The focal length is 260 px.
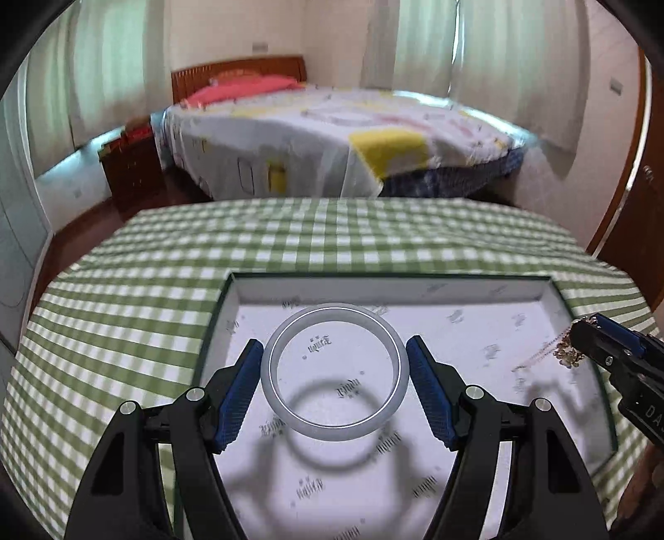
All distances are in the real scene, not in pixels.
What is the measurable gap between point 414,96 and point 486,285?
1.779 m

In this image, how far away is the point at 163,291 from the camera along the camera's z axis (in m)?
0.227

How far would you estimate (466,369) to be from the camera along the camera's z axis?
0.581 feet

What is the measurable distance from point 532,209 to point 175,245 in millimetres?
1850

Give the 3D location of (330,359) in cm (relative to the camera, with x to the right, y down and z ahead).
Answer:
(-0.4, 6.1, 18.5)

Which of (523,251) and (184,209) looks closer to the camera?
(523,251)

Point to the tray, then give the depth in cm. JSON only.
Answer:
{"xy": [233, 291], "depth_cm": 20.1}

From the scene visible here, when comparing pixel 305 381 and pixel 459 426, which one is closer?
pixel 459 426

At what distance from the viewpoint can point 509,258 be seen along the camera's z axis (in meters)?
0.268

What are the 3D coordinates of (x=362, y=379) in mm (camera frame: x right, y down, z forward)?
(19, 73, 174)

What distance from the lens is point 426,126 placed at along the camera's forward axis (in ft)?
2.074

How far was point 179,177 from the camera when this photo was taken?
1.693 m

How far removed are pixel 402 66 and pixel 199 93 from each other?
4.971ft

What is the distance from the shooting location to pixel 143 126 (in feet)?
3.946

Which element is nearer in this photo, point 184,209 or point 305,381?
point 305,381

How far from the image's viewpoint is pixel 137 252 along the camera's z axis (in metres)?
0.272

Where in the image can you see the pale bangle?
[291, 420]

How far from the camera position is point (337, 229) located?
0.313 meters

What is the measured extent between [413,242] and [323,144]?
267mm
